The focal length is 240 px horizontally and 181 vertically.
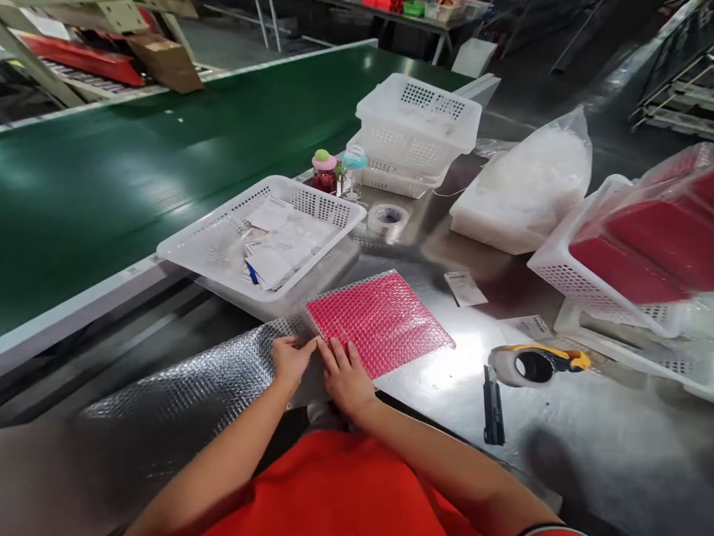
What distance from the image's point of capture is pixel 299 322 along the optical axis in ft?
1.89

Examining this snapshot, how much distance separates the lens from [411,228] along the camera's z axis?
102.2 cm

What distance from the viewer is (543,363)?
536mm

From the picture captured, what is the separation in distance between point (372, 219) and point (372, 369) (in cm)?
53.4

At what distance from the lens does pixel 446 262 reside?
0.85 metres

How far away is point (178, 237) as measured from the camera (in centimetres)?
57.8

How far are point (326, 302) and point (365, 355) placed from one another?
6.25 inches

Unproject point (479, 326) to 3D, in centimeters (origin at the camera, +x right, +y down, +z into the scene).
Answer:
(30.9, 19.6, 59.3)

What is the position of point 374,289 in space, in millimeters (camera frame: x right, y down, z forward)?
(40, 62, 533)

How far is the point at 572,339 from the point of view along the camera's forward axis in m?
0.60

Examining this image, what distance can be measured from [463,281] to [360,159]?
521mm

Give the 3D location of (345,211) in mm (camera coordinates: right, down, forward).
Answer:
(-29, -207, 676)

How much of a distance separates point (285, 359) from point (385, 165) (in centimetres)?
72.6

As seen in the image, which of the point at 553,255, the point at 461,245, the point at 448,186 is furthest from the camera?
the point at 448,186

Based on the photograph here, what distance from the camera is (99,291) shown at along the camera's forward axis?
53.4 cm

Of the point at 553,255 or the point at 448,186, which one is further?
the point at 448,186

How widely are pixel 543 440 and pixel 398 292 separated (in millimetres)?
490

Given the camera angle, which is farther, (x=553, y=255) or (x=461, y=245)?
(x=461, y=245)

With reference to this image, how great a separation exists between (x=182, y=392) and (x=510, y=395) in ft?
2.33

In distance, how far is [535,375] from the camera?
533mm

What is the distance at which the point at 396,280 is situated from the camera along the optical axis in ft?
1.80

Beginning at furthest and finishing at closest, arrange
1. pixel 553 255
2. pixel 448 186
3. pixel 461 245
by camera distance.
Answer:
pixel 448 186, pixel 461 245, pixel 553 255
